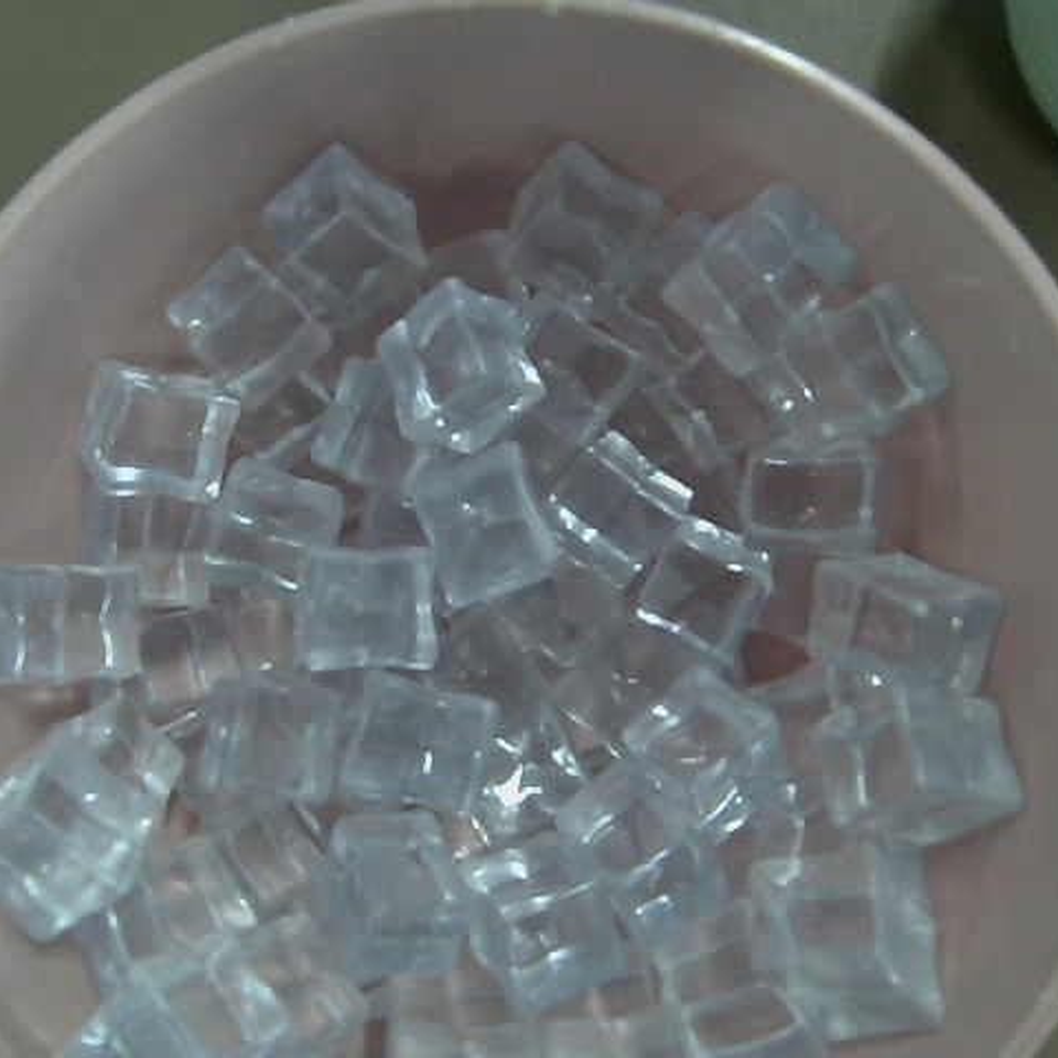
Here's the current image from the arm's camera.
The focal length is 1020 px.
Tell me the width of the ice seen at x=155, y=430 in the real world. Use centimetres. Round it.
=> The ice seen at x=155, y=430: about 3 centimetres.
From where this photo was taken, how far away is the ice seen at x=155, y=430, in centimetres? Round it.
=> Close to 20 centimetres.
